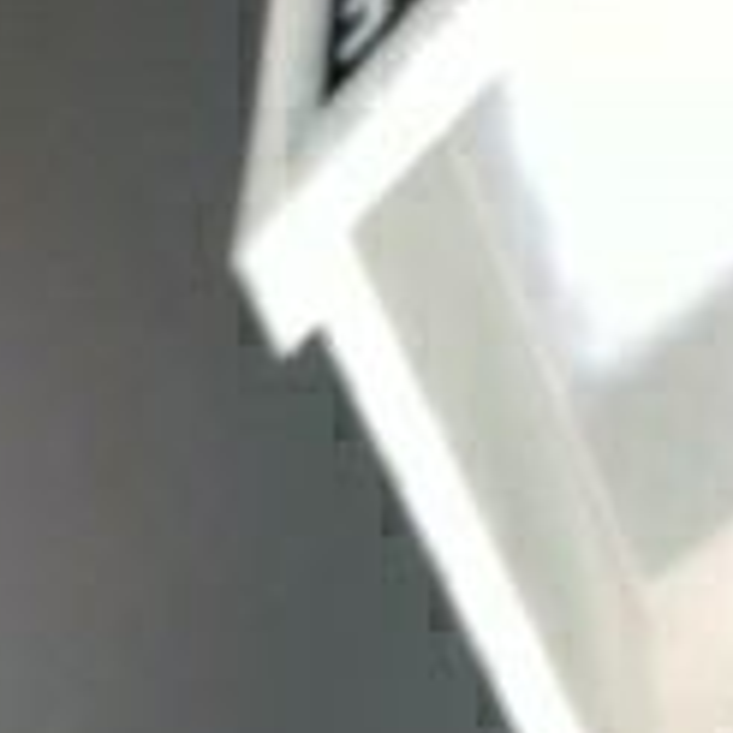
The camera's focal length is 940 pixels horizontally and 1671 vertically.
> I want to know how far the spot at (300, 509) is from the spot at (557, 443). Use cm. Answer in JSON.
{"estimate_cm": 4.2}
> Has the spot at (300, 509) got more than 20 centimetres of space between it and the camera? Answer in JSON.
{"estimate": false}
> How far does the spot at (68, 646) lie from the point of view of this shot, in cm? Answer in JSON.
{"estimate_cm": 16.5}
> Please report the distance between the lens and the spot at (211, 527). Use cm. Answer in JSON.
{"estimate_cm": 15.5}
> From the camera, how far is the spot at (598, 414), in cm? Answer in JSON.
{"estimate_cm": 14.5}
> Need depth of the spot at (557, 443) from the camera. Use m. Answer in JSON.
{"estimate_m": 0.136}
